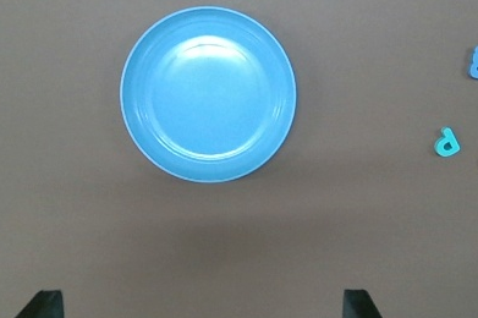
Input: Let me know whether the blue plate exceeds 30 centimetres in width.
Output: nope
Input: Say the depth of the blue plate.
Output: 54.7 centimetres, roughly.
